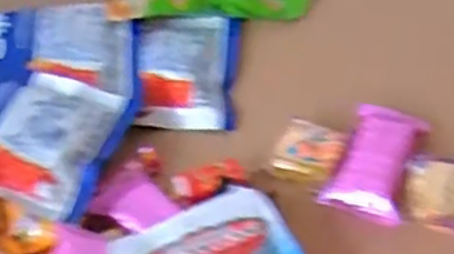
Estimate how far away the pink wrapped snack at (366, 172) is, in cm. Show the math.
Opposite edges: (392, 109), (357, 213)
Actual size ~ 6.9 cm
Size in the image = sqrt((392 - 357)**2 + (213 - 109)**2) = 110 px
Focal length ~ 830 px
Depth = focal length * actual size / size in the image = 830 * 6.9 / 110 = 52.1 cm
